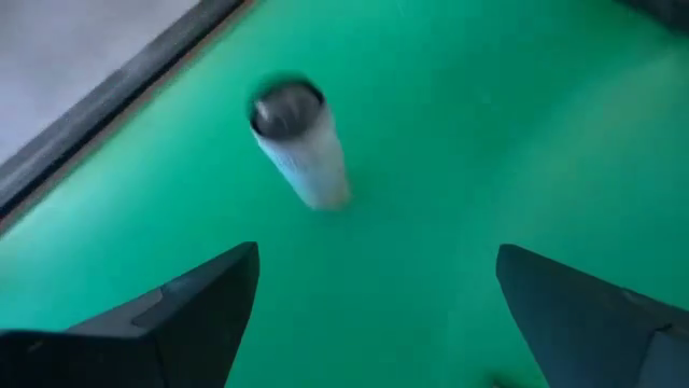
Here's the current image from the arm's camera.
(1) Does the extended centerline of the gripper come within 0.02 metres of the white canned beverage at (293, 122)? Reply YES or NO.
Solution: NO.
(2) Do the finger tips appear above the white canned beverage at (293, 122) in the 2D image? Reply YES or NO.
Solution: NO.
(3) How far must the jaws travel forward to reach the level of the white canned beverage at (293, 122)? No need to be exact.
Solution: Approx. 13 centimetres.
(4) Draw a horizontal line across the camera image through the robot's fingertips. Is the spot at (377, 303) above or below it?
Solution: Below.
